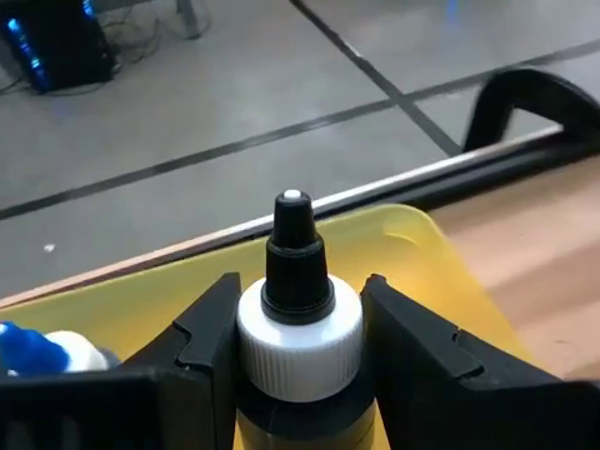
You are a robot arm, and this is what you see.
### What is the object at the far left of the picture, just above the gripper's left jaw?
It is something with a blue top and a white ribbed part below it, which looks like the cap of another bottle.

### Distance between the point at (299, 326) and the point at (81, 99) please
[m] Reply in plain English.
A string stretched from the point at (299, 326) to the point at (81, 99) would measure 2.60m.

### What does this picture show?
A black gripper is around a bottle with a white ribbed collar and a black pointed tip, above a yellow tray on a wooden surface.

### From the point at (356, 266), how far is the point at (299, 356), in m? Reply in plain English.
The point at (356, 266) and the point at (299, 356) are 0.15m apart.

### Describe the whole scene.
A black two-jawed gripper is positioned around a capped bottle over a yellow plastic tray, which sits near the edge of a light wooden surface. Beyond the edge is a grey floor crossed by dark lines. A black box with blue lights and some cables are on the floor in the upper left.

